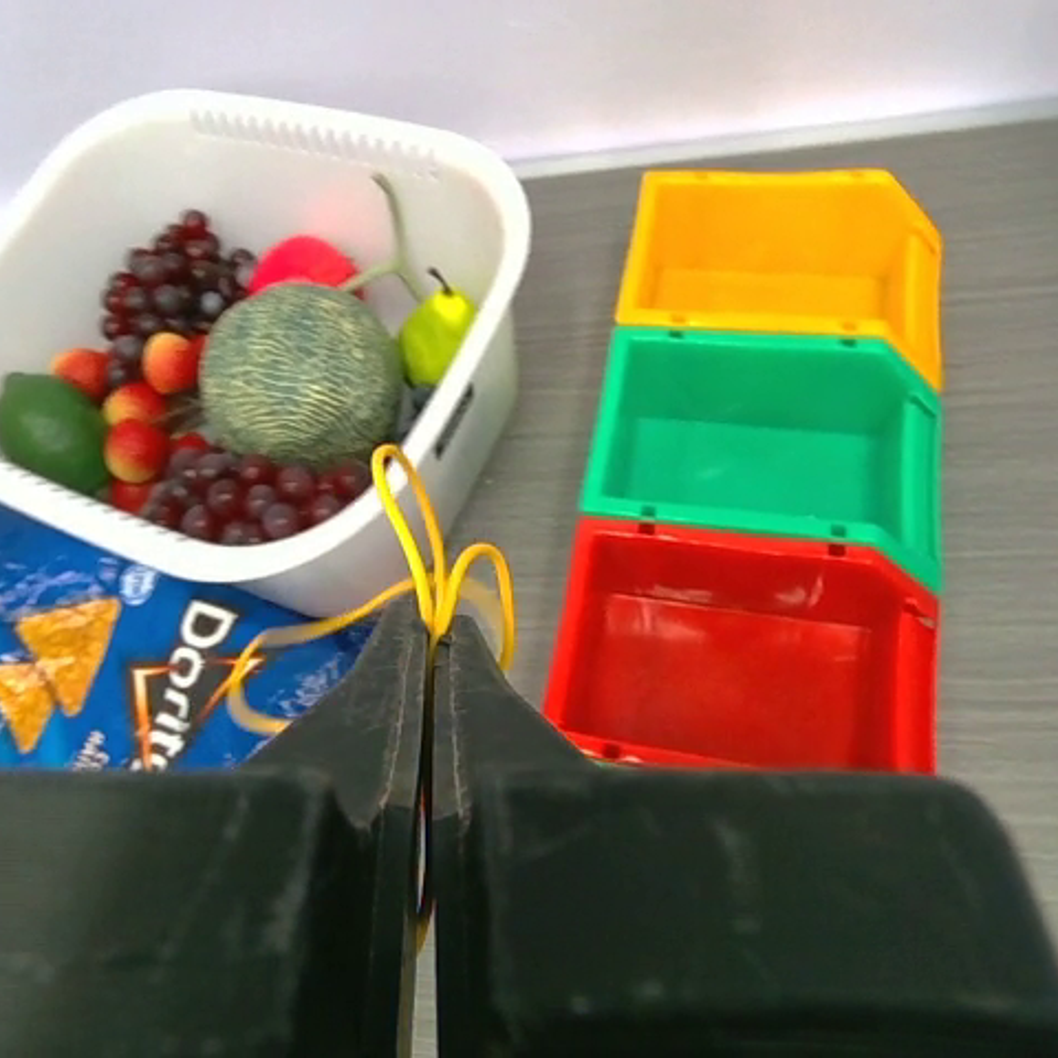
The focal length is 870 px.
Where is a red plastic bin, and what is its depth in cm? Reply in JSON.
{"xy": [715, 649], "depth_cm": 46.9}
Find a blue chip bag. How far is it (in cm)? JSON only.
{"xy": [62, 655], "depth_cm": 53.2}
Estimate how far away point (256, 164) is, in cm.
55.9
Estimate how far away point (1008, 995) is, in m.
0.030
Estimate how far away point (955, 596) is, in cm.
45.8
